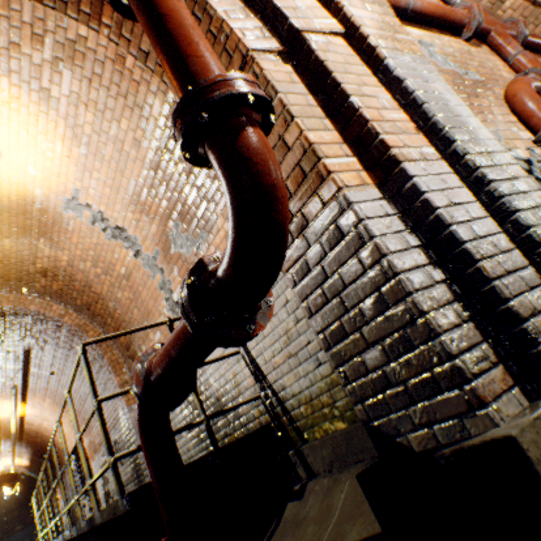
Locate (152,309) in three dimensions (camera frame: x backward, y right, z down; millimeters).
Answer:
(-5853, -1675, 524)

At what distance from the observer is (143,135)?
415 cm

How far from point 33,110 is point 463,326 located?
14.6ft

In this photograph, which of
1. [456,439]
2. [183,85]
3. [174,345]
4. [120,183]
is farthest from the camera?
[120,183]

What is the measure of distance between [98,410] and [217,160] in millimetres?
2885

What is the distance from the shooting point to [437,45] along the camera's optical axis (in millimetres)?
3663

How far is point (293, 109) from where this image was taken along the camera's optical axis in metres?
2.12

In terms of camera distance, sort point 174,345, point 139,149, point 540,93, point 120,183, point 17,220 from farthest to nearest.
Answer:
point 17,220
point 120,183
point 139,149
point 540,93
point 174,345

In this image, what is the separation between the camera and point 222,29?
2.31 metres

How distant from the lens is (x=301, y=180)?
6.99 ft

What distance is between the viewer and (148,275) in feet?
18.3

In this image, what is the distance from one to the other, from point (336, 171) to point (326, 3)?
135cm

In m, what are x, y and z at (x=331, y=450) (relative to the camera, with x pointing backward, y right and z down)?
(-3.30, 0.44, 1.32)

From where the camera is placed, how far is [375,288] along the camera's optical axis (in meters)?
1.90

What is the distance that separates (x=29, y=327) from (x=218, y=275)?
8.21 metres

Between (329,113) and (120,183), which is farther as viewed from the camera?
(120,183)

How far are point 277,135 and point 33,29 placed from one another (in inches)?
112

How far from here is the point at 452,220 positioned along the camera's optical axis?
191 cm

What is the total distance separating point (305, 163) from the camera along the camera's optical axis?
6.83 ft

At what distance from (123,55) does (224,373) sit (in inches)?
132

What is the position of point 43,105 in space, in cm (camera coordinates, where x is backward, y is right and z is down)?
(-407, -236, -172)

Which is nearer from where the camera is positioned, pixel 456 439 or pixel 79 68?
pixel 456 439

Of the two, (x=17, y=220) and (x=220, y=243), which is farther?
(x=17, y=220)
